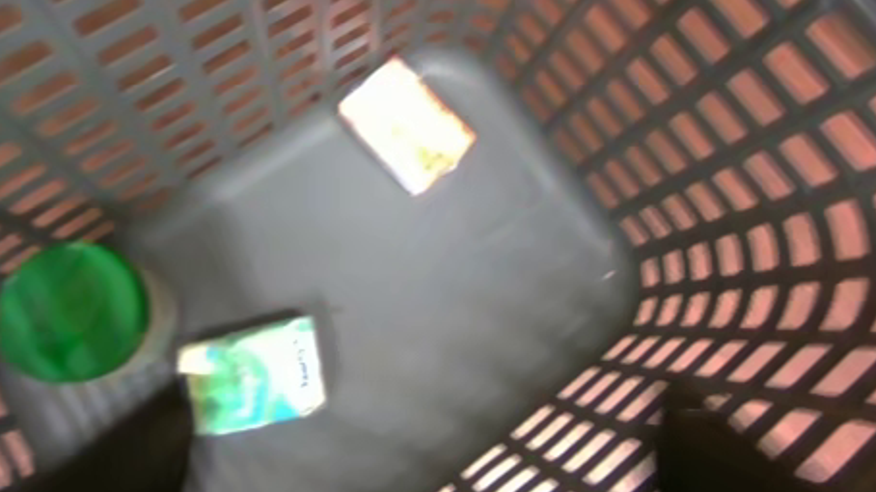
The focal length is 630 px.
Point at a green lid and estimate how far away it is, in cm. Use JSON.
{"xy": [72, 300], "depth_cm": 29.8}
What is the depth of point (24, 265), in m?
0.30
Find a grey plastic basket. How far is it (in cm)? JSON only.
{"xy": [85, 24], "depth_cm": 22.0}
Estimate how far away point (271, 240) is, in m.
0.40
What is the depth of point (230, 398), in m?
0.36
